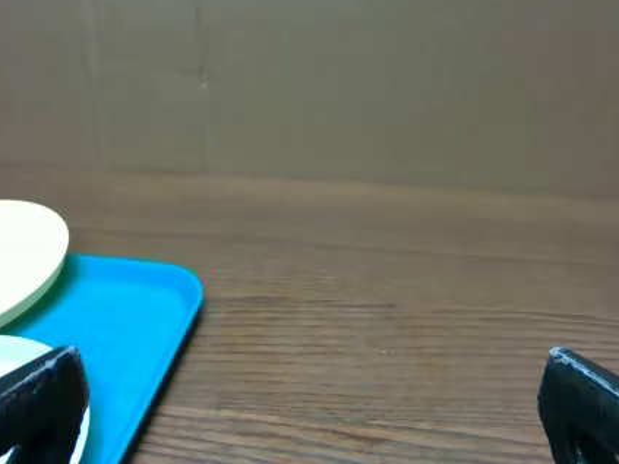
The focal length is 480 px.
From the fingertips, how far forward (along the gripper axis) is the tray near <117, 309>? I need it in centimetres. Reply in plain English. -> Only counting the approach direction, the tray near <117, 309> is forward of the fingertip plane by 23.3 centimeters.
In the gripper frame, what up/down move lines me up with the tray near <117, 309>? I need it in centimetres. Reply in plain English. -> In the gripper's own frame, the vertical correction needed to align with the tray near <117, 309> is 16.5 centimeters down.
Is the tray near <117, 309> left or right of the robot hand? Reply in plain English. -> Horizontally, the tray near <117, 309> is offset from the gripper to the left.
